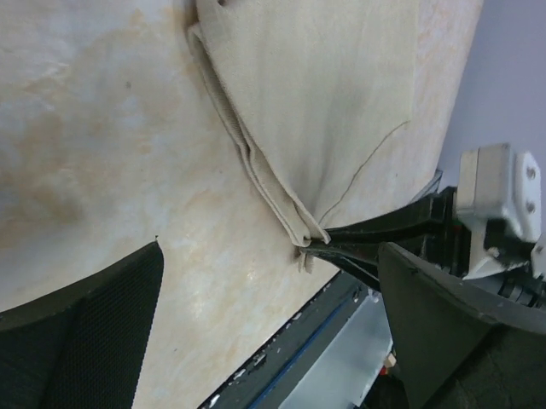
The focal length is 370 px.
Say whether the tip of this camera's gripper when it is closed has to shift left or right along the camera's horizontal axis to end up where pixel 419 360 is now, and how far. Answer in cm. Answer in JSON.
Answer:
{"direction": "right", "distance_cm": 4.4}

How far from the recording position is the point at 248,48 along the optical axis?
0.20 meters

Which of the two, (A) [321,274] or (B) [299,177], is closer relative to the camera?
(B) [299,177]

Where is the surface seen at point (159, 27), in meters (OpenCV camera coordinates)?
(-0.048, -0.074, 0.153)

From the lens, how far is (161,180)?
0.594 ft

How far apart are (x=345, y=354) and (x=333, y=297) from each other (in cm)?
19.5

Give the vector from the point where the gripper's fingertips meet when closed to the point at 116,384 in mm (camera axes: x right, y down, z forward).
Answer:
(-43, 31, -47)

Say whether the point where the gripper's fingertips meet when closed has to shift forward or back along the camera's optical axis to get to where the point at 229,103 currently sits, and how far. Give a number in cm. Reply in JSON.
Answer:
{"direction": "forward", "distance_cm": 5.3}

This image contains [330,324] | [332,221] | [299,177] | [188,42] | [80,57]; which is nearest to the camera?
[80,57]

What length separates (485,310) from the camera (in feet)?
0.27

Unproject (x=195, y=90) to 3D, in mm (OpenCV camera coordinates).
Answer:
(-38, -56, 181)

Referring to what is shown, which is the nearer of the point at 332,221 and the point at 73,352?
the point at 73,352

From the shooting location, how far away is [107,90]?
0.472ft

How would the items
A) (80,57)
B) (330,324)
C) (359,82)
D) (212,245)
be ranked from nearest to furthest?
1. (80,57)
2. (212,245)
3. (359,82)
4. (330,324)

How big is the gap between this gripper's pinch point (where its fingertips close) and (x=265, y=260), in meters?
0.15

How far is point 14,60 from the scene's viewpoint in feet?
0.38

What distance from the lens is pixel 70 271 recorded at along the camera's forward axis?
0.16 m

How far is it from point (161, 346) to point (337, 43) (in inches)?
9.59

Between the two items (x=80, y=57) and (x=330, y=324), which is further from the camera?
(x=330, y=324)

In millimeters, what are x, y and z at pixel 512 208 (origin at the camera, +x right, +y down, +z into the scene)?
(114, 2, 176)

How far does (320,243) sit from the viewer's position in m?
0.30

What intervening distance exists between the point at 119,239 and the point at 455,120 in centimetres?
78.0

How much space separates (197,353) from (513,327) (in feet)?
0.75

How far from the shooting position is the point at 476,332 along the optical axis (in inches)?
3.07

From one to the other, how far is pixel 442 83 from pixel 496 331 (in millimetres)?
598

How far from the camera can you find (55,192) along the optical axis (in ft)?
0.46

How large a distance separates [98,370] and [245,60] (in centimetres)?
16.5
